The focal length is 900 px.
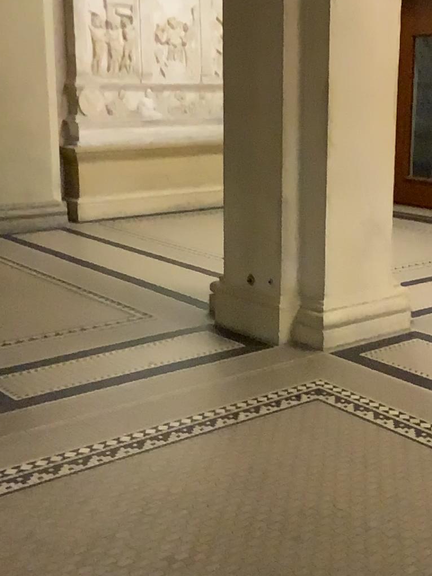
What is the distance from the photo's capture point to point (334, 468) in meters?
3.51

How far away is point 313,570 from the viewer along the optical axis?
2.80 m

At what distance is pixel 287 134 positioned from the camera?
4.86 m

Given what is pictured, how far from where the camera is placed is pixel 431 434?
12.5ft

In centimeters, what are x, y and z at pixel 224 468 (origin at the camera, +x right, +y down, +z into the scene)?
(3, 70, 352)

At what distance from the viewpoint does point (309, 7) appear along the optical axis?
473cm

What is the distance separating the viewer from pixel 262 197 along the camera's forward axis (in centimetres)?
495

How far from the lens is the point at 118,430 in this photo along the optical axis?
12.7 feet

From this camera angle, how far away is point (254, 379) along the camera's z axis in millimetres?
4458

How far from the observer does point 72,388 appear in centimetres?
437
